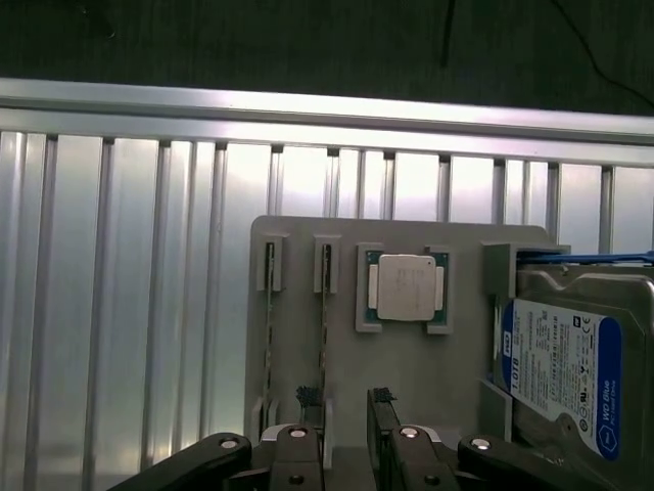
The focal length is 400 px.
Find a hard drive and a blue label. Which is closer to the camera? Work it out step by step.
Hard drive: at (575, 362), depth ≈ 18.6 cm
Blue label: at (609, 343), depth ≈ 16.6 cm
Compare the depths: 16.6 < 18.6
Closer to the camera: blue label
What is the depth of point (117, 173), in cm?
28.2
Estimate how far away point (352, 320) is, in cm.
27.4
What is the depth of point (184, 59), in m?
1.134
